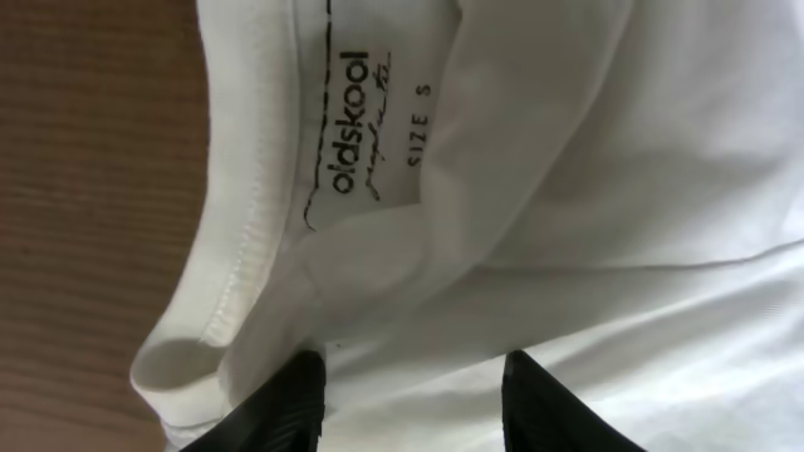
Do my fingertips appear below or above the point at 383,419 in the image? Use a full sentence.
The fingertips appear above the point at 383,419 in the image.

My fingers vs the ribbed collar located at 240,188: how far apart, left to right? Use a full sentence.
Lining my fingers up with the ribbed collar located at 240,188 takes a sideways move of 4.0 cm to the left.

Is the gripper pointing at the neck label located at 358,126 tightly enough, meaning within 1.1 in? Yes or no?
no

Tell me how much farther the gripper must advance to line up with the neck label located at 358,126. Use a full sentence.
Along where the gripper points, the separation between its tips and the neck label located at 358,126 is 2.7 cm.

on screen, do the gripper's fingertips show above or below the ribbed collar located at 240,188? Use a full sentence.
The gripper's fingertips appear below the ribbed collar located at 240,188 in the photo.

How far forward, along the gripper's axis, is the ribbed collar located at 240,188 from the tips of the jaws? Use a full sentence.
The ribbed collar located at 240,188 lies ahead of the gripper tips, along the gripper axis, by 2.5 cm.

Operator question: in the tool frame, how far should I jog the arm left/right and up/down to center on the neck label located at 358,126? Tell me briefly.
You'd move 1.0 cm to the left and 5.1 cm up.

